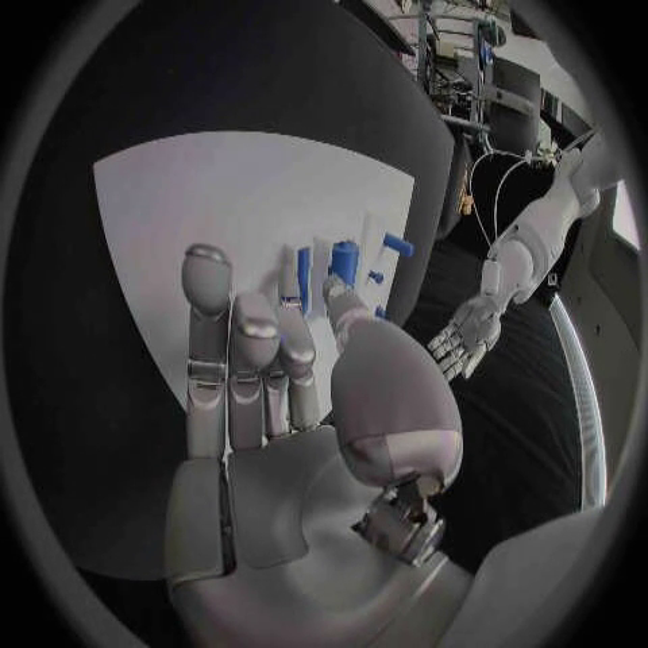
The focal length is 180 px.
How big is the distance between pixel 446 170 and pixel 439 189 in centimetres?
7.4

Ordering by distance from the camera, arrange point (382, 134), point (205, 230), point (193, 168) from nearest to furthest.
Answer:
point (193, 168) → point (205, 230) → point (382, 134)

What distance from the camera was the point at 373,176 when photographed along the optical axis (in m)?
0.19

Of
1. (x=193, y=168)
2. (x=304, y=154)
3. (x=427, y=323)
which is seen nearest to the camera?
(x=193, y=168)

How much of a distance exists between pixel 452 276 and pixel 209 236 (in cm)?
211.8

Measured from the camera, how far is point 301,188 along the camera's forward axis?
13.3cm

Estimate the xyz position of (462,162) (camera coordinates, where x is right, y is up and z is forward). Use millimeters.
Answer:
(1013, 913, 858)

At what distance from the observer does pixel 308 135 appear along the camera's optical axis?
4.58 inches

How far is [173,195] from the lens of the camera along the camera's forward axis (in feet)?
0.23

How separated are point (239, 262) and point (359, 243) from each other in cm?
15.3

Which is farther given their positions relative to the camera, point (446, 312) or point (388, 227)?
point (446, 312)

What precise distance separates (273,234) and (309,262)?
0.04 m

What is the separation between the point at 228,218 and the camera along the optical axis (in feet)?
0.33

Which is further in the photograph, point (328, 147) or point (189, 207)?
point (328, 147)

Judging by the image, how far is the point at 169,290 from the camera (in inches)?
3.46

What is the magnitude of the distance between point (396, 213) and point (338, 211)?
0.15 m

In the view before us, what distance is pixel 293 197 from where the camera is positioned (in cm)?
13.1

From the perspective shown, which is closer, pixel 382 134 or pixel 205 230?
pixel 205 230

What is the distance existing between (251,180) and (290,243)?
5.5 centimetres

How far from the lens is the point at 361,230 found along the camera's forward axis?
21.0 cm

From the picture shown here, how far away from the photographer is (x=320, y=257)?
7.04 inches

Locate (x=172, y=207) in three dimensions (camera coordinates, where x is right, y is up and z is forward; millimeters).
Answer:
(-83, 51, 73)

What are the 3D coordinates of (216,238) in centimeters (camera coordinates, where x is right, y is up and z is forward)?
(-6.8, 4.3, 10.1)
